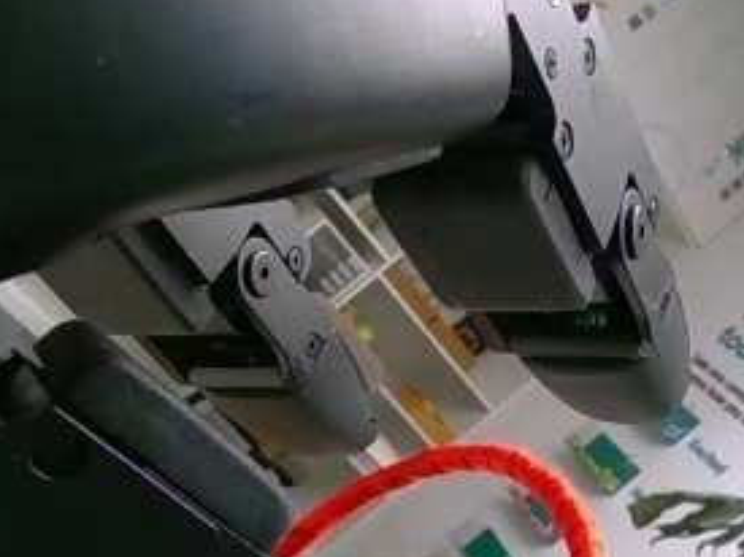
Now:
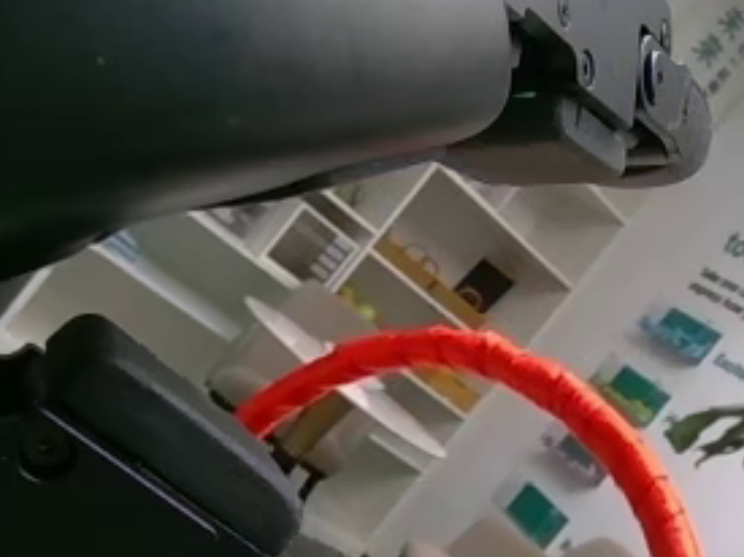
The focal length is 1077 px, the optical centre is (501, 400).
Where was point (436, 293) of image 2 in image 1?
[435, 328]
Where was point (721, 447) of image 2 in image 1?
[677, 530]
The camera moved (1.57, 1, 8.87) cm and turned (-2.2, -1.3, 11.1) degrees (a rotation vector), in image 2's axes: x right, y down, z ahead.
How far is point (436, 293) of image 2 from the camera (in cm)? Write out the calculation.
Match in image 1: (435, 328)
Lens distortion: small
Without the rotation = (435, 328) rotated by (2.2, 1.3, -11.1) degrees = (443, 298)
Parallax in x = 443 - 436 = 7 px, too small to triangulate
Depth ≈ 425.1 cm
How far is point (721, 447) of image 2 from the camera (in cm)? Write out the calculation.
Match in image 1: (677, 530)
Lens distortion: small
Without the rotation = (677, 530) rotated by (2.2, 1.3, -11.1) degrees = (719, 450)
Parallax in y = 450 - 447 = 3 px, too small to triangulate
Depth ≈ 230.1 cm
